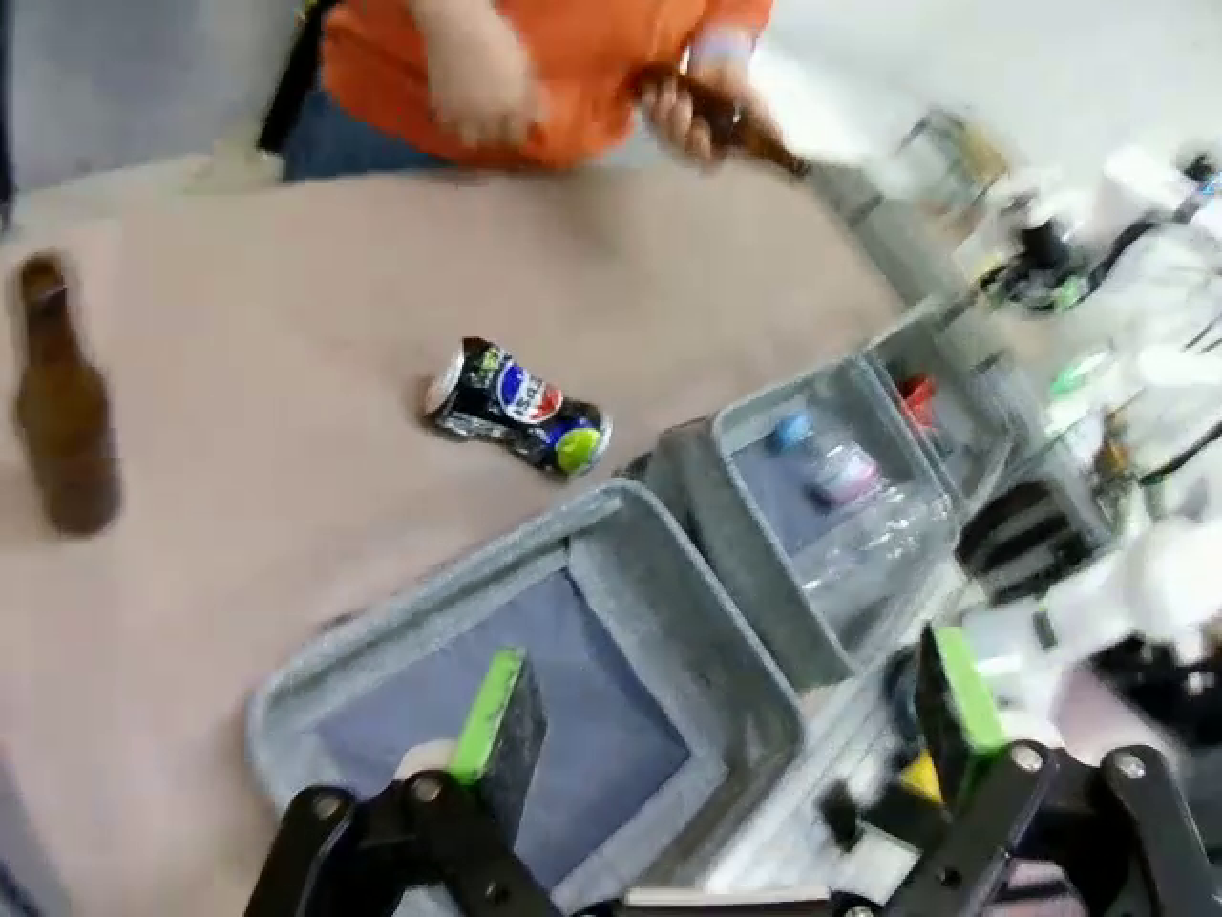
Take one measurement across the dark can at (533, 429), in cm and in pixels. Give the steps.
Real span: about 12.5 cm
Edges: (442, 373), (591, 466)
Apparent span = sqrt((591 - 442)^2 + (466 - 373)^2) = 176 px
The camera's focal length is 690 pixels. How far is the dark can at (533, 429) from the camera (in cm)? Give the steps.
Depth = focal length * real span / apparent span = 690 * 12.5 / 176 = 49.0 cm
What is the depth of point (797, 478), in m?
0.67
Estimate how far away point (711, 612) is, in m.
0.45
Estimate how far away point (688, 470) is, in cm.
49.6
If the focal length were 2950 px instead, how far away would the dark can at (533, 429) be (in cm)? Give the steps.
Depth = focal length * real span / apparent span = 2950 * 12.5 / 176 = 209.5 cm
